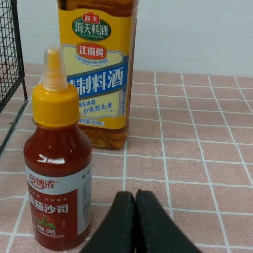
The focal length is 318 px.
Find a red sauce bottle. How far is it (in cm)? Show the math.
Location: (58, 168)
Edges: (23, 148), (91, 148)
Apparent span = 91 - 23 = 68 px
True span ≈ 5.4 cm
Depth = focal length * true span / apparent span = 318 * 5.4 / 68 = 25.3 cm
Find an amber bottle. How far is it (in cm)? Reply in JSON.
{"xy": [98, 70], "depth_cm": 35.5}
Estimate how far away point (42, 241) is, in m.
0.297
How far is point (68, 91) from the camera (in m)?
0.235
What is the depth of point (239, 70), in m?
0.647
